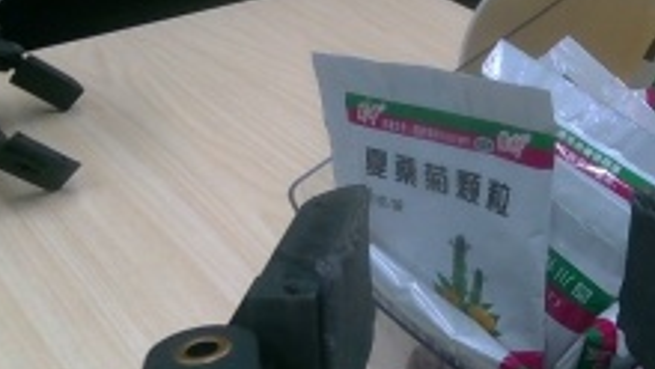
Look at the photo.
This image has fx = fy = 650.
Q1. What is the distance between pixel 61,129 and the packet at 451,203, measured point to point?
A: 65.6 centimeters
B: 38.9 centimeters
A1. B

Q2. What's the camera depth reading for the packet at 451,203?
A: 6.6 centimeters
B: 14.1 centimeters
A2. B

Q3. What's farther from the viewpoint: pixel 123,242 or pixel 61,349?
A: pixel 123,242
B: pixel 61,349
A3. A

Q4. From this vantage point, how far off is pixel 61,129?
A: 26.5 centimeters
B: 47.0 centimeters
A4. B

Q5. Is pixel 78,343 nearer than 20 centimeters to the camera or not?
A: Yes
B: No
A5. B

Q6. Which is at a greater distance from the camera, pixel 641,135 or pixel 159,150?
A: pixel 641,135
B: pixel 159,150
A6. B

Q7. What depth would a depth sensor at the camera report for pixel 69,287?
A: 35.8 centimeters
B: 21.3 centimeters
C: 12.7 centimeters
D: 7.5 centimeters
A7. A

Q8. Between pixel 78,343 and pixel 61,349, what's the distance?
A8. 0.8 centimeters

